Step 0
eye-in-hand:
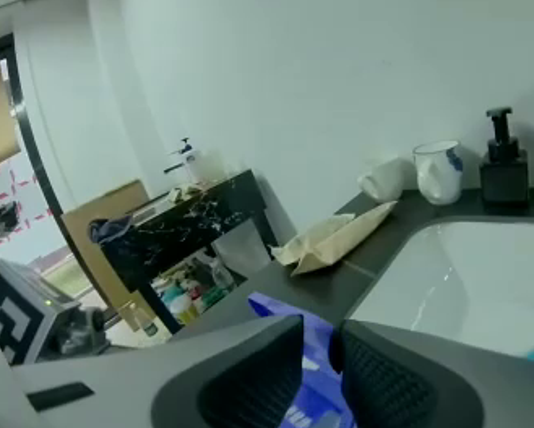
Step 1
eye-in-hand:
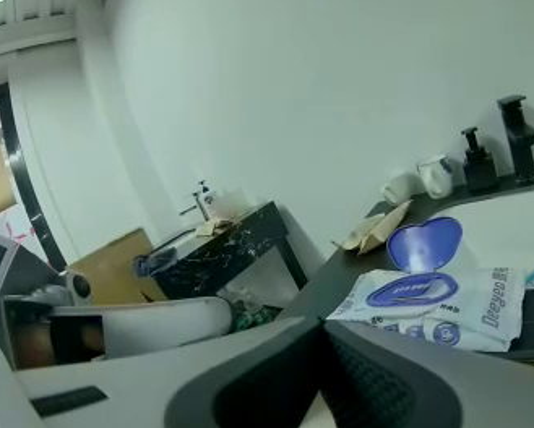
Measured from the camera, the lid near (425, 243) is 281 mm away.
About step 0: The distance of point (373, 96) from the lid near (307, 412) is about 461 mm.
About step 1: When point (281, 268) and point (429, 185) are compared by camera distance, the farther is point (281, 268).
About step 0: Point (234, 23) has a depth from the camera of 583 mm.
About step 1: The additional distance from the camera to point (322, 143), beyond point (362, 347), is 626 mm.
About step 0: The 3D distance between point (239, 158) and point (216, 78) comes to 276 mm.
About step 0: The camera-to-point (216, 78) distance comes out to 759 mm.
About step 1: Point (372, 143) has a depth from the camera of 592 mm.
